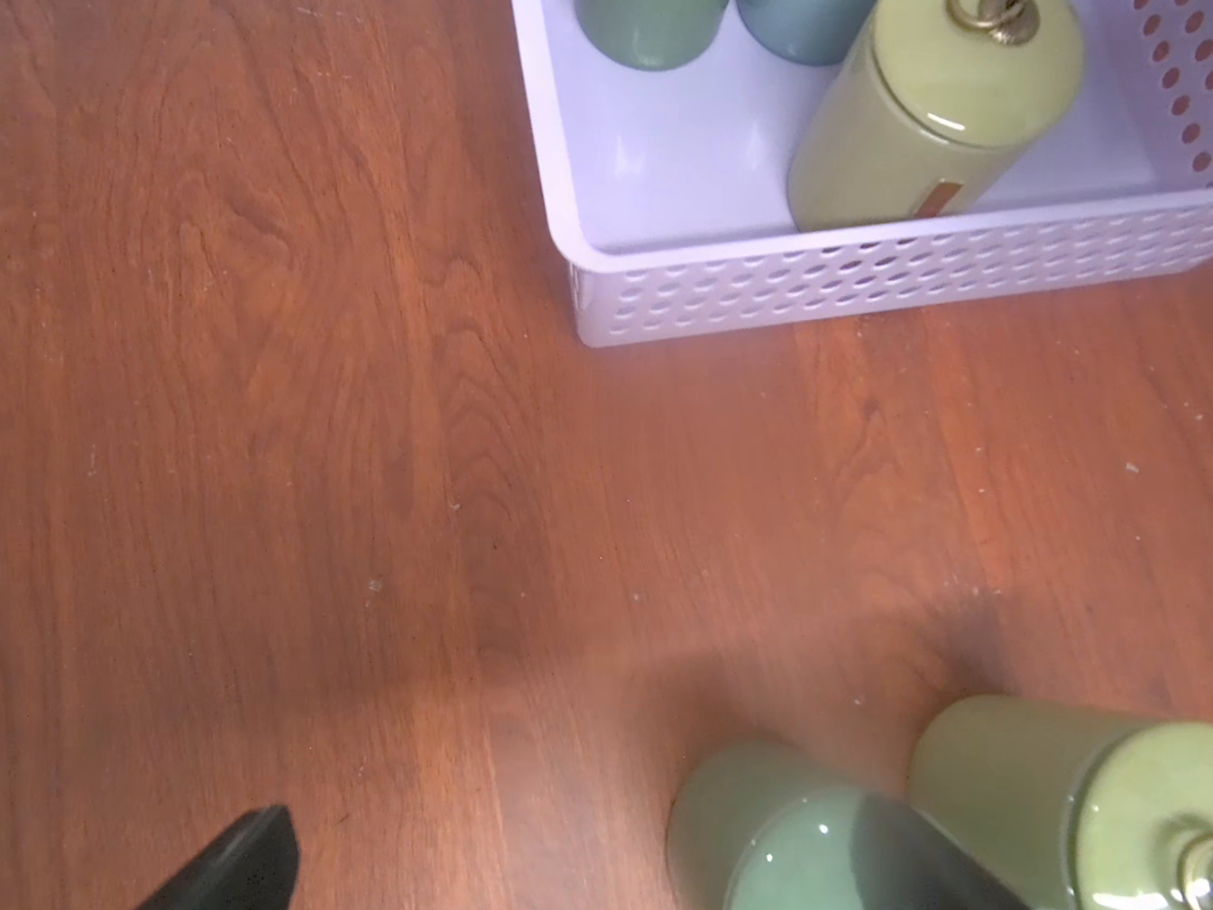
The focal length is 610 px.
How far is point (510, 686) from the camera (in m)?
0.251
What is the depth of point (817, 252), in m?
0.216
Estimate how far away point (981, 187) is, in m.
0.238
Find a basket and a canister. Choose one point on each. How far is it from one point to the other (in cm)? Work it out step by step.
Basket: at (1202, 147), depth ≈ 29.5 cm
Canister: at (962, 68), depth ≈ 21.1 cm
Offset in the image plane ≈ 17.0 cm
Depth offset = 29.5 - 21.1 = 8.4 cm
Distance = √(offset in the image plane² + depth offset²) = √(17.0² + 8.4²) = 19.0 cm
